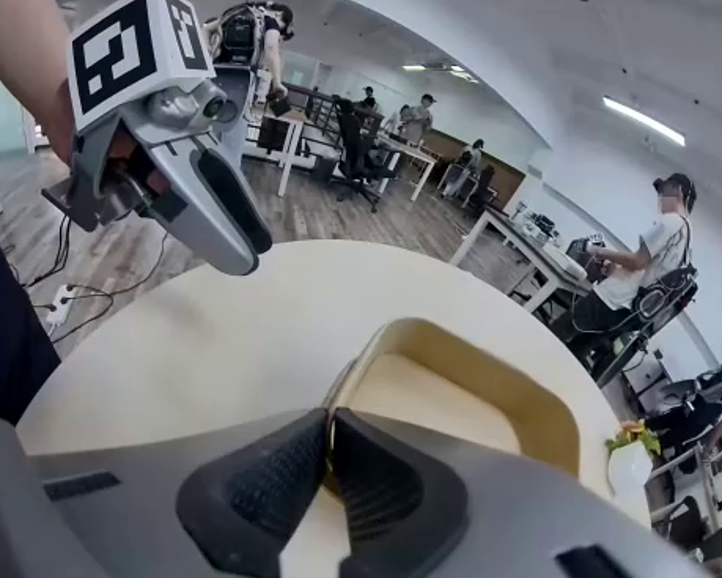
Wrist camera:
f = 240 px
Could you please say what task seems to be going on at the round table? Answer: Someone seems to be using hand-held grippers to handle a tan tray on the table.
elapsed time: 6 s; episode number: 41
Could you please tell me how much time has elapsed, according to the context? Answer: 6 seconds.
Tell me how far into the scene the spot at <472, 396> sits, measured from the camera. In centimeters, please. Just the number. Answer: 16.8
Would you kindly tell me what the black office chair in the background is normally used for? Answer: Sitting on at a desk.
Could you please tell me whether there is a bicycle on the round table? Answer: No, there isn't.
